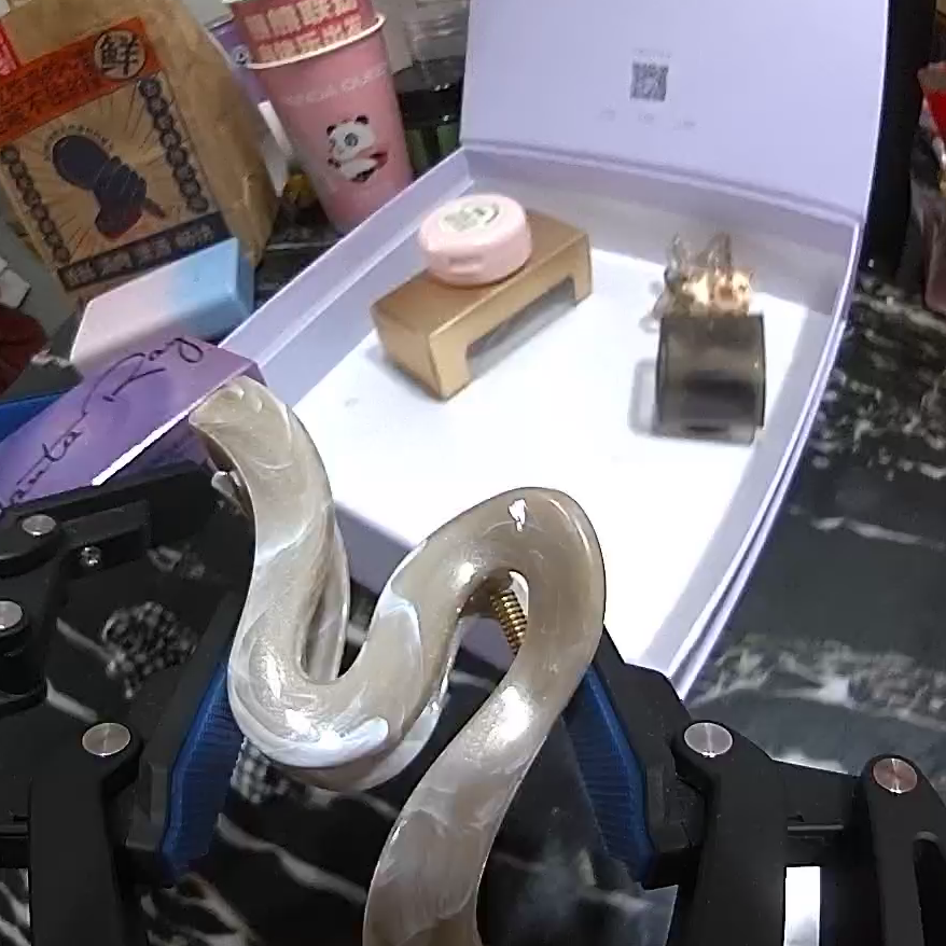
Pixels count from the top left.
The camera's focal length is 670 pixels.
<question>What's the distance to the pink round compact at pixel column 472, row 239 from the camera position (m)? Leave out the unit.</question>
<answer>0.275</answer>
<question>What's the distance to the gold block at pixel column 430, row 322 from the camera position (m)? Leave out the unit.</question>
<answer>0.279</answer>
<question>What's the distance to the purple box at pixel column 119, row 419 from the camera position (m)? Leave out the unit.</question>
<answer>0.154</answer>
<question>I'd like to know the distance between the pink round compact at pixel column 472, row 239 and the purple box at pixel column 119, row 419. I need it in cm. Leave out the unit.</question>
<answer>17.5</answer>
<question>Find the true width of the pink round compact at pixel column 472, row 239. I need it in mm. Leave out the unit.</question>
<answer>47</answer>
